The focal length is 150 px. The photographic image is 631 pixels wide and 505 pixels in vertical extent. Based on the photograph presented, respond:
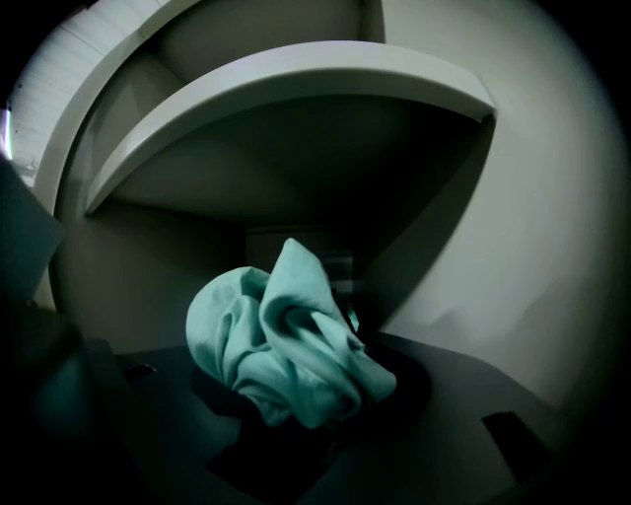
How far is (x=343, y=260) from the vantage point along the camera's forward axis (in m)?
0.385

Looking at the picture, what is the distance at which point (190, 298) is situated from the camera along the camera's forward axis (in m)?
0.213

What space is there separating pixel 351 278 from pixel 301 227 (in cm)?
19.0

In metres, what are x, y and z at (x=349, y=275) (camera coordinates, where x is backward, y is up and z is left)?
(-0.386, -0.064, -0.091)

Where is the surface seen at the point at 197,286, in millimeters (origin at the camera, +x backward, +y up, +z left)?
(-232, -65, 218)

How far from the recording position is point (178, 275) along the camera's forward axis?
195 mm

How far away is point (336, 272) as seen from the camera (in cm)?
38.8

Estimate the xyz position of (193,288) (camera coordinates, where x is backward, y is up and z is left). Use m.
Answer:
(-0.223, -0.067, 0.219)

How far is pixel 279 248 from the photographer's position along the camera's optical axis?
392 millimetres

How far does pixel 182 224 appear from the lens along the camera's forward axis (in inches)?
7.88

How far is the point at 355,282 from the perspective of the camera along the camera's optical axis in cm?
35.6

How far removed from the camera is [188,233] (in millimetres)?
215

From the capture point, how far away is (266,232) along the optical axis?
39.1 cm

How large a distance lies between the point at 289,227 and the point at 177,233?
0.250m

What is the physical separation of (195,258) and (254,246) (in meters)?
0.173
